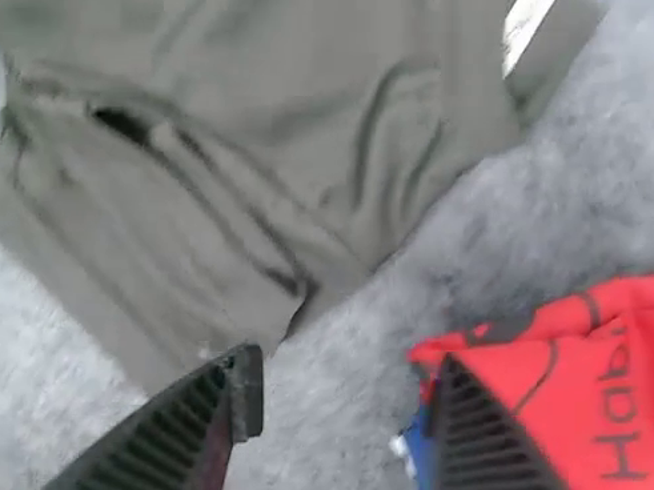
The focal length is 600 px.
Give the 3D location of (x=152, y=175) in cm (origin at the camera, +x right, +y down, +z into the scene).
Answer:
(-6.4, -2.6, 21.9)

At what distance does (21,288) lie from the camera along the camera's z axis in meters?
0.217

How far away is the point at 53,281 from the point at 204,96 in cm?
8.8

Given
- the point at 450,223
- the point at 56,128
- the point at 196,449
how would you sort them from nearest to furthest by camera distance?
the point at 196,449, the point at 56,128, the point at 450,223

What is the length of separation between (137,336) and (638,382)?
0.186m

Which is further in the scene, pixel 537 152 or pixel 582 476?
pixel 537 152

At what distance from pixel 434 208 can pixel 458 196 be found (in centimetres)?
1.1

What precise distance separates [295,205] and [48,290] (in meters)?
0.097

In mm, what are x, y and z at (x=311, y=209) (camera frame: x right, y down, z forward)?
(-6, -14, 231)

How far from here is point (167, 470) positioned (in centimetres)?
9.3

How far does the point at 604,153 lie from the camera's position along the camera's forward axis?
24.8 cm

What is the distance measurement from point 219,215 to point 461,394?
0.135 metres

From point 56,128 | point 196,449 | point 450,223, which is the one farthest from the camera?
point 450,223

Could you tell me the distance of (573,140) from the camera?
0.245 meters

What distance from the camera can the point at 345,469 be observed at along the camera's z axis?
25.1cm

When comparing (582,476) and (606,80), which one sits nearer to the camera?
(582,476)

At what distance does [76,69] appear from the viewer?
8.20 inches

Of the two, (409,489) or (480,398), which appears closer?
(480,398)

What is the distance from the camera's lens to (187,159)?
220 millimetres

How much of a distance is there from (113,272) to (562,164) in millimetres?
181

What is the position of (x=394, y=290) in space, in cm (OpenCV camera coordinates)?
(2.7, 1.9, 24.3)

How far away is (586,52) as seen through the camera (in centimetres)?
24.0

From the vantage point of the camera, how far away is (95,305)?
0.222m
